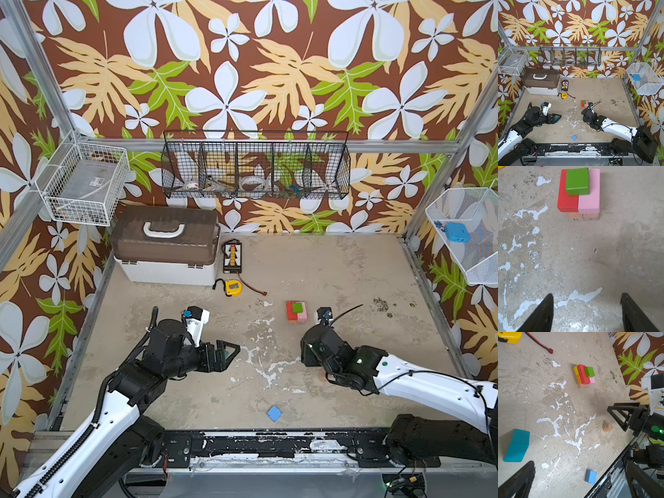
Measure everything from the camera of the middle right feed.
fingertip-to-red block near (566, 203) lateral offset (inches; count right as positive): -1.0
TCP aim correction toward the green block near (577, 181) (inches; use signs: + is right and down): -0.4, -3.2
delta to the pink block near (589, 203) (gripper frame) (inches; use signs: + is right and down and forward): 0.2, -2.2, 3.7
